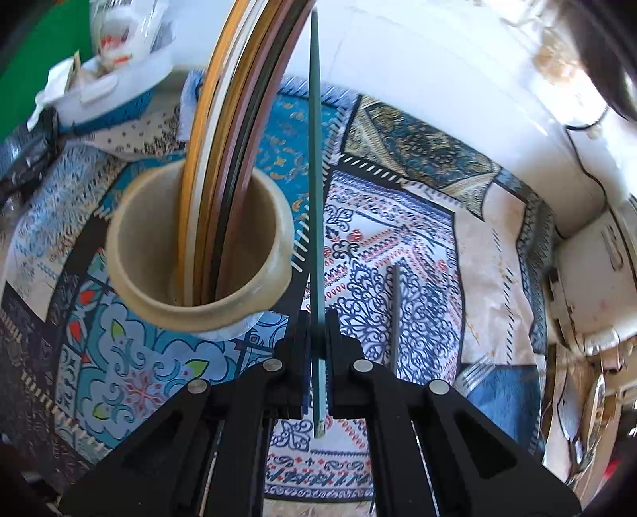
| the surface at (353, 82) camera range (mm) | 256 |
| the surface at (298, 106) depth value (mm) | 286 |
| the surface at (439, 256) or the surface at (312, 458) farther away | surface at (439, 256) |
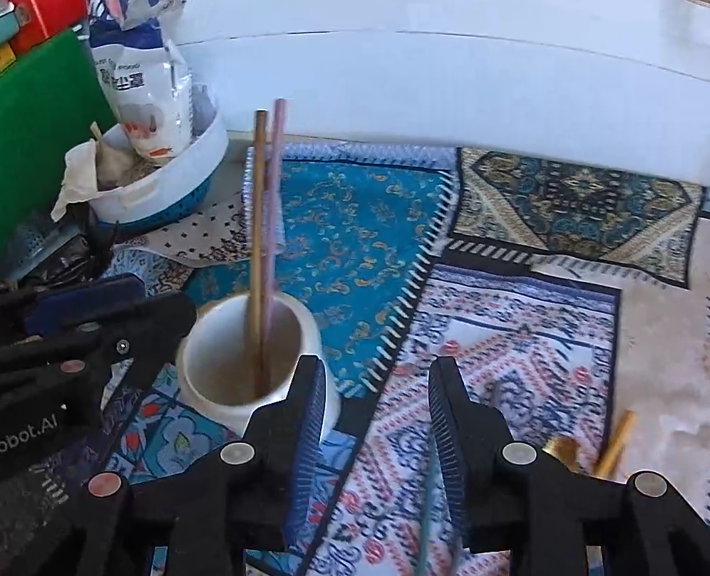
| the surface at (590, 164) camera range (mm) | 353 |
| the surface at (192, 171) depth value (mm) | 412 |
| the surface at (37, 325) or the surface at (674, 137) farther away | surface at (674, 137) |
